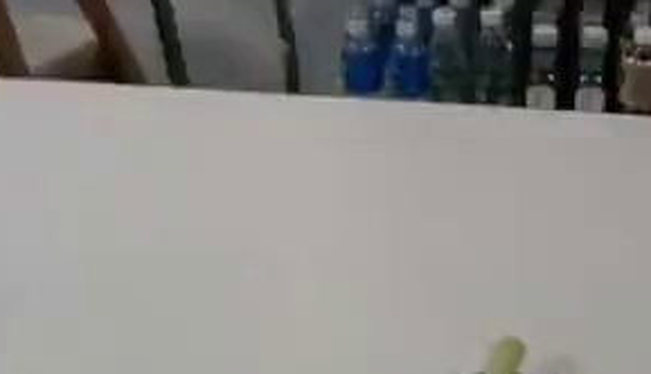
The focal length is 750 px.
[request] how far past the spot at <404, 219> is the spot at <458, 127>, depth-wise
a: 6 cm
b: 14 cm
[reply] a
